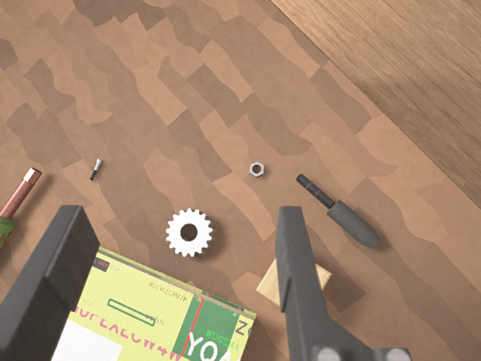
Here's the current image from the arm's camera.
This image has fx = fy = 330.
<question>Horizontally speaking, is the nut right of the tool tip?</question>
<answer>yes</answer>
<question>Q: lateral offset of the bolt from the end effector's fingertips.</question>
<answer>left 9.0 cm</answer>
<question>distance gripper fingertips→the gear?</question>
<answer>11.3 cm</answer>
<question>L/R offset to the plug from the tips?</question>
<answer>right 8.4 cm</answer>
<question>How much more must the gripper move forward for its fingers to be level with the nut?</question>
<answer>10.6 cm</answer>
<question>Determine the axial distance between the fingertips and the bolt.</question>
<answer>11.5 cm</answer>
